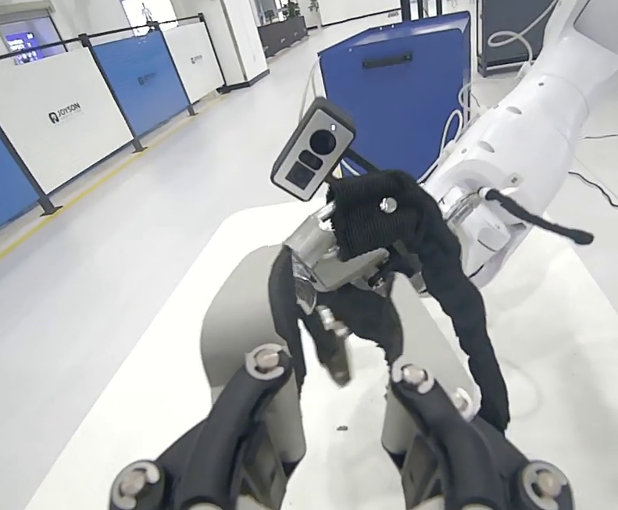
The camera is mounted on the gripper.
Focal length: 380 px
Comparing the small silver metal key at pixel (x=342, y=429) and the point at (x=438, y=452), the smaller distance from the camera belongs to the point at (x=438, y=452).
From the point at (x=137, y=322) to the small silver metal key at pixel (x=342, y=429) it is 1.57 m.
The estimated depth of the point at (x=251, y=189) from the camera is 2.68 m.
